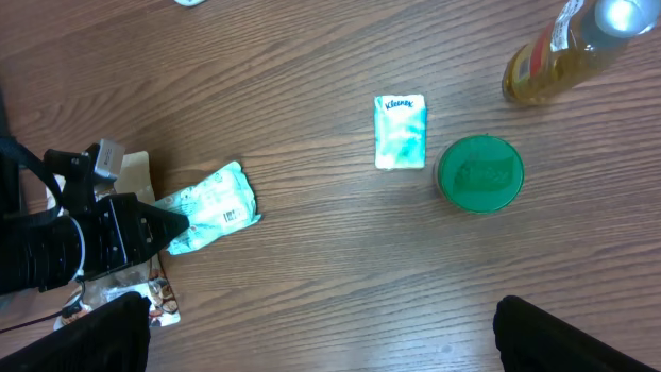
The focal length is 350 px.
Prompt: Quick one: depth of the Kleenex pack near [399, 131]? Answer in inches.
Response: It's 13.8 inches away.

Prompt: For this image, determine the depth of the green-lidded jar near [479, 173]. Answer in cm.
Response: About 28.3 centimetres.

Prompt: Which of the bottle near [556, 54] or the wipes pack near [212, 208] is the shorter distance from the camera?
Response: That would be the bottle.

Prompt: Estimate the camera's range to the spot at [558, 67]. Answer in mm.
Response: About 246 millimetres from the camera.

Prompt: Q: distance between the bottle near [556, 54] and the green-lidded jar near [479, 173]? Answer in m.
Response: 0.099 metres or so.

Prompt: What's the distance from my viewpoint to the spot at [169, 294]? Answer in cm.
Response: It's about 44.9 centimetres away.

